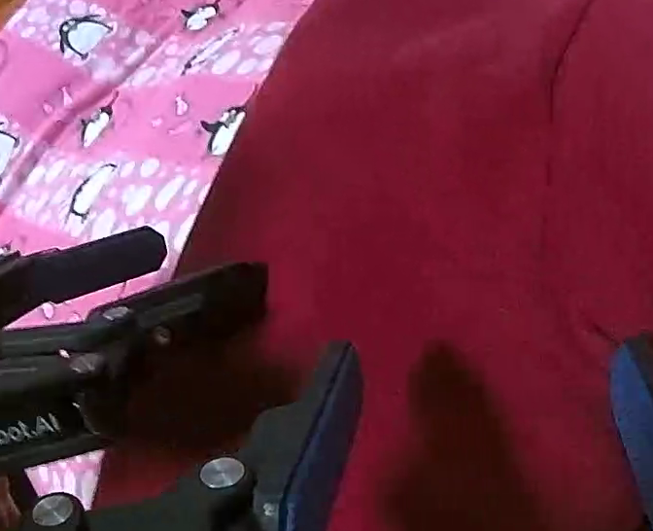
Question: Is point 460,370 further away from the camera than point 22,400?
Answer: yes

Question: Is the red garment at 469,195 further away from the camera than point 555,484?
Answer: yes

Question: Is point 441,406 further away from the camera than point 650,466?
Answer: yes

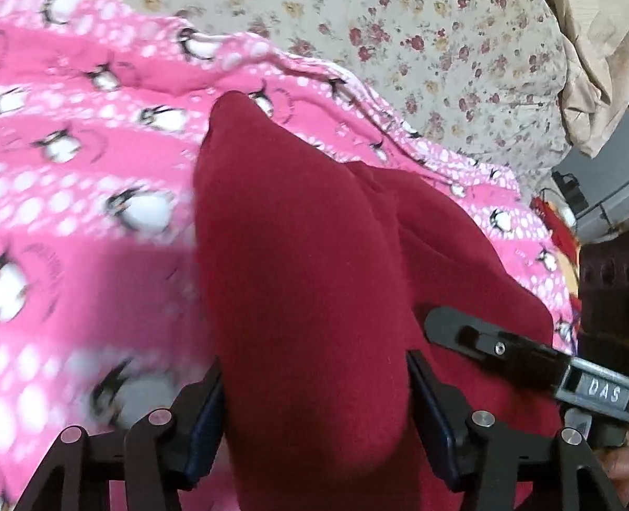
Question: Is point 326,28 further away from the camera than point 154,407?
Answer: yes

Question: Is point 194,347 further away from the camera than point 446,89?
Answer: no

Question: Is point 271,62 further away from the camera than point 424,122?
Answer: no

